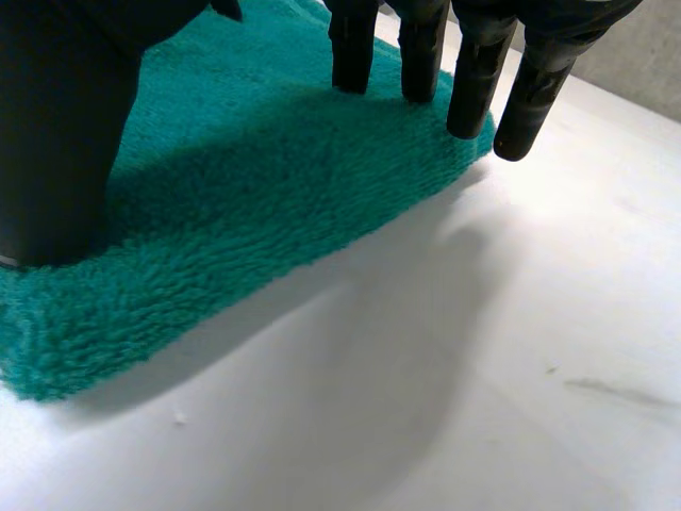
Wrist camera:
The point at (519, 207) vs the point at (321, 473): how much deeper into the scene is the first?
[a] 3 in [b] 10 in [c] 5 in [d] 7 in
c
The point at (620, 170) vs the point at (95, 287): how much deeper into the scene is the first?
[a] 12 in [b] 19 in [c] 7 in [d] 4 in
c
The point at (608, 93) vs the point at (408, 232): how much deeper into the scene is the first?
[a] 25 in [b] 45 in [c] 14 in
c
